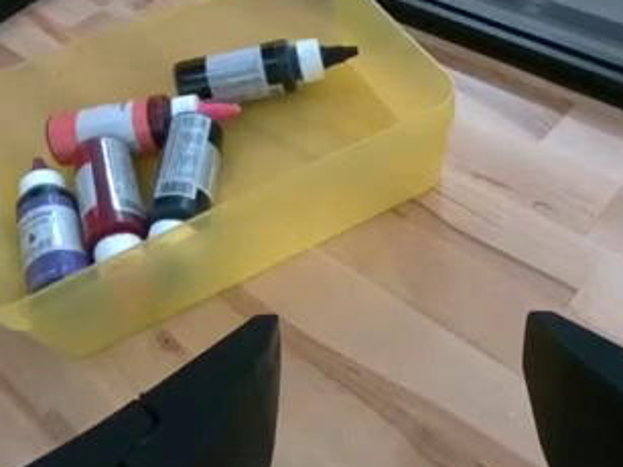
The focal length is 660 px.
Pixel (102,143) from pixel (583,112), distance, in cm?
29.6 centimetres
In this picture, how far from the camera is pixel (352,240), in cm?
37.2 centimetres
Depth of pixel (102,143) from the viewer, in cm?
41.0 centimetres
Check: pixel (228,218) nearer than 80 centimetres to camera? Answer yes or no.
yes
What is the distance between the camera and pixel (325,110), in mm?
442 millimetres
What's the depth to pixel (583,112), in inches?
15.6 inches
